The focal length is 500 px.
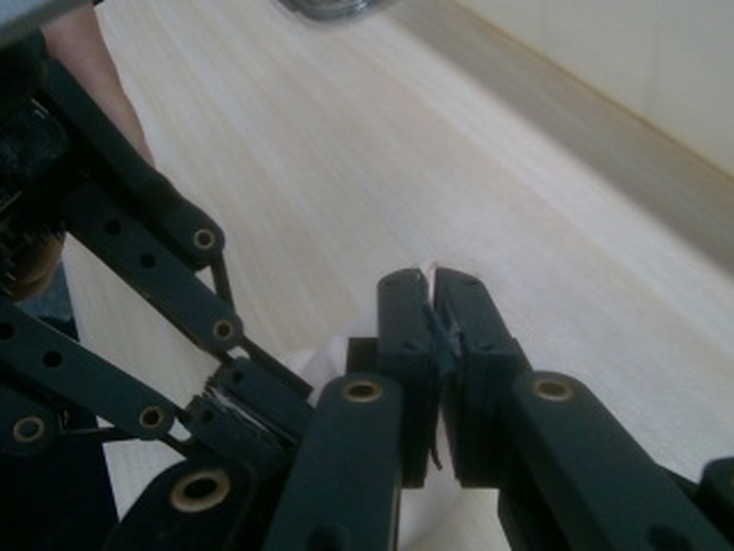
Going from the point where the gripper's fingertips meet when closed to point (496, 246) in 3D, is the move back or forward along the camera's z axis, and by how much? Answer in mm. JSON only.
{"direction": "forward", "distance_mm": 72}

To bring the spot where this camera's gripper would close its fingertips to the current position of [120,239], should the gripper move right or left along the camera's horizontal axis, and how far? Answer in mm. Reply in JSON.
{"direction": "left", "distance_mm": 66}

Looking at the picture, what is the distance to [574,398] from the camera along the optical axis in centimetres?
6.6

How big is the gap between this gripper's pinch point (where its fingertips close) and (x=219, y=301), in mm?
46

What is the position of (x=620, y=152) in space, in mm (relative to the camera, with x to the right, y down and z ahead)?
(98, -47, 188)

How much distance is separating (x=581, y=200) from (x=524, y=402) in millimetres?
138

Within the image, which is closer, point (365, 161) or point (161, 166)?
point (365, 161)

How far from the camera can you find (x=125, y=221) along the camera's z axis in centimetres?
11.1

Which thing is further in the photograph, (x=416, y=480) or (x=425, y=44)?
(x=425, y=44)

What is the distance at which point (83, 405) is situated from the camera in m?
0.102

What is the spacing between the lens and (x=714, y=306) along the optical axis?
151 millimetres

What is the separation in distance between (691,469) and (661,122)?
0.121 meters

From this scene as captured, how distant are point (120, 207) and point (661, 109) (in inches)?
7.05

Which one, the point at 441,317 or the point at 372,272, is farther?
the point at 372,272

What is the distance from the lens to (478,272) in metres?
0.181

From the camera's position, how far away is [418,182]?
211mm

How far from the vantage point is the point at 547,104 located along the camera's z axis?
8.32 inches

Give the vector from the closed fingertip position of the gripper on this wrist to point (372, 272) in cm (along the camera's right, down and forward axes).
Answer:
(-0.9, -1.0, 8.3)

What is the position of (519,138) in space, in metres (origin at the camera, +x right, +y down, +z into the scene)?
(0.064, -0.057, 0.207)

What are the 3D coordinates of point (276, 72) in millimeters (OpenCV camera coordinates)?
(-51, -115, 283)

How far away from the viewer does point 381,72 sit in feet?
0.840

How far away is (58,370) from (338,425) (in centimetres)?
6.9

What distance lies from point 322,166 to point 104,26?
25.8 cm

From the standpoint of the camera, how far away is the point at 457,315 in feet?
0.272

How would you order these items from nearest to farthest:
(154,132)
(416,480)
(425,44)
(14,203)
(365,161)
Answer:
(416,480)
(14,203)
(365,161)
(425,44)
(154,132)

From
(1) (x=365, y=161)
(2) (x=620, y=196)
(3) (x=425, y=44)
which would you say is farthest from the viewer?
(3) (x=425, y=44)

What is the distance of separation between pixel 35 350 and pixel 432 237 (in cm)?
13.5
